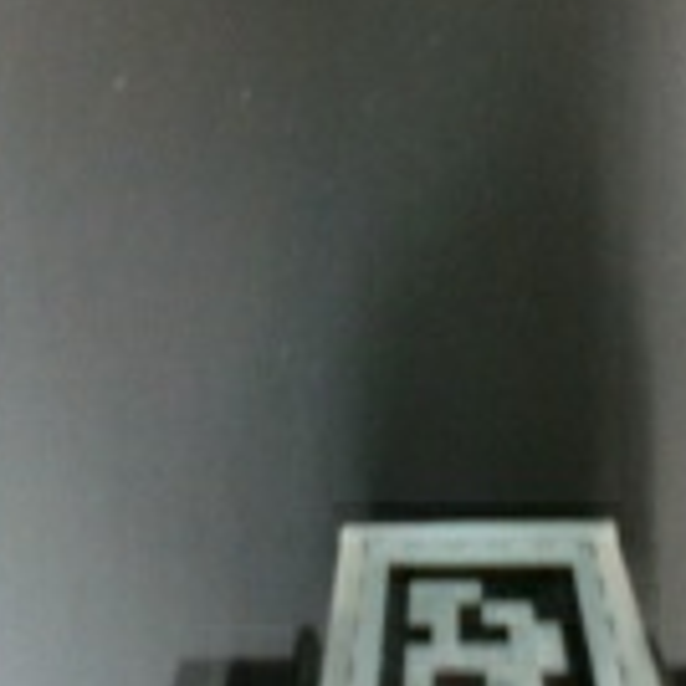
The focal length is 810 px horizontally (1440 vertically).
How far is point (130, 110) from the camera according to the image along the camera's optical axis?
3.40 inches

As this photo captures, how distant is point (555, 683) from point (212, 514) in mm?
42

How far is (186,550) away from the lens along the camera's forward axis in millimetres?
94

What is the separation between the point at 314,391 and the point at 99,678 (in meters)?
0.03

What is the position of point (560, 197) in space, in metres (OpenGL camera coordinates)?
(0.023, 0.009, -0.083)

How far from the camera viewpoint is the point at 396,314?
87 mm

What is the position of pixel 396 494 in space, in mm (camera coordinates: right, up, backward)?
(6, -10, -90)

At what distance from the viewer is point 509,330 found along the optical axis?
86 millimetres

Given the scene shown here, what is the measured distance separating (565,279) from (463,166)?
1.3 centimetres

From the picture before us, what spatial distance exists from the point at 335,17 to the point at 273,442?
27 mm

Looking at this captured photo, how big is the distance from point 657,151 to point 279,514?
0.05 meters

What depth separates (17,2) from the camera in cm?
8.6

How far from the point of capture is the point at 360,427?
90 mm

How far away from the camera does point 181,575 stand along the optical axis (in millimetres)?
94

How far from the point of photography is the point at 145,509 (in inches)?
3.68

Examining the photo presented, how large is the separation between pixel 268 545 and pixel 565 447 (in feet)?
0.11

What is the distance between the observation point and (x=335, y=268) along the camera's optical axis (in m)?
0.09

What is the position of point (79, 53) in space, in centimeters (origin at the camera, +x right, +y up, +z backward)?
(-2.7, 1.7, -8.6)
